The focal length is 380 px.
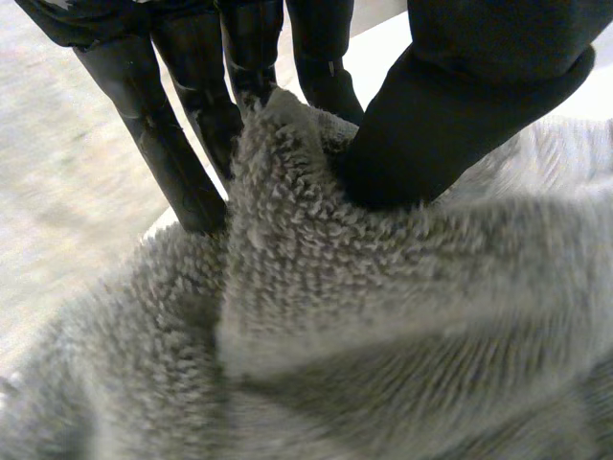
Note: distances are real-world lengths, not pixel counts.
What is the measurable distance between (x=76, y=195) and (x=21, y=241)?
92mm

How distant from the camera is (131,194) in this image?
0.601m

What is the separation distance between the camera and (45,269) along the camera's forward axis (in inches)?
20.69

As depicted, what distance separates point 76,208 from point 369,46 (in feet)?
1.862

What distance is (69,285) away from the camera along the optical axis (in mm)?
544

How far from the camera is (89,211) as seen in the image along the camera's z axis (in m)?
0.561

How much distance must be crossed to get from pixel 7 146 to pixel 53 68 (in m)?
0.129

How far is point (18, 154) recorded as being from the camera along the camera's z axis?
19.88 inches

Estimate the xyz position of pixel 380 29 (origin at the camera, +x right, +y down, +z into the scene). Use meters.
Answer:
(0.141, -0.392, 0.717)

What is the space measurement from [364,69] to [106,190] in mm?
469

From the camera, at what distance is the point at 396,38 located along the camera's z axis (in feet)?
2.126

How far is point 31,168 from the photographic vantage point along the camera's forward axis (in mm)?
514

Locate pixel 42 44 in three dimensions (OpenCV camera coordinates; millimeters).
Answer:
(-370, -264, 522)

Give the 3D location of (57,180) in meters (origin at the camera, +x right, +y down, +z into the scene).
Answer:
(-0.358, -0.075, 0.535)

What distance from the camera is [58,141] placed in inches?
21.07

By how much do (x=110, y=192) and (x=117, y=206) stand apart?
24 millimetres

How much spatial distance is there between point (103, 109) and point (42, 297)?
29.1cm

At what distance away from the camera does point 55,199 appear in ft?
1.746
